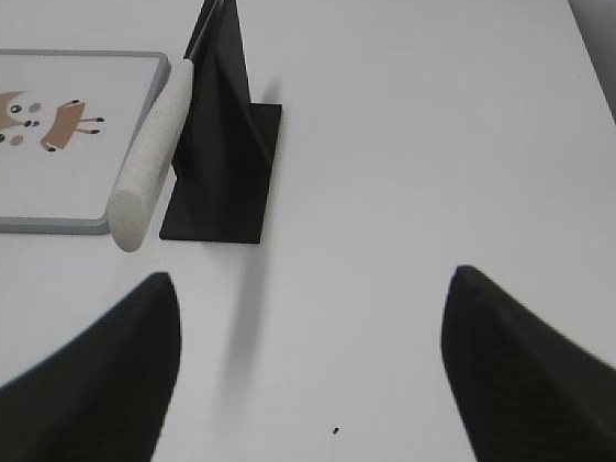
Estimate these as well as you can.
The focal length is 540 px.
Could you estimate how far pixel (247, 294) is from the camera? From the viewpoint of this photo, pixel (247, 294) is 40.3 cm away.
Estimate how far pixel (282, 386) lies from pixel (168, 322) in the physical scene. The distance from pixel (168, 322) to pixel (282, 386) is 26.3 cm.
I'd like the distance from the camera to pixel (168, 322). The range from the camera to pixel (168, 322) is 11.5 cm.
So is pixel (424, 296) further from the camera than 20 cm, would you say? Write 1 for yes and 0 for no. 1
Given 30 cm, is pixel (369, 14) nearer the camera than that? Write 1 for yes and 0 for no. 0
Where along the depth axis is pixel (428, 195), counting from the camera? The depth of pixel (428, 195) is 45.1 cm.
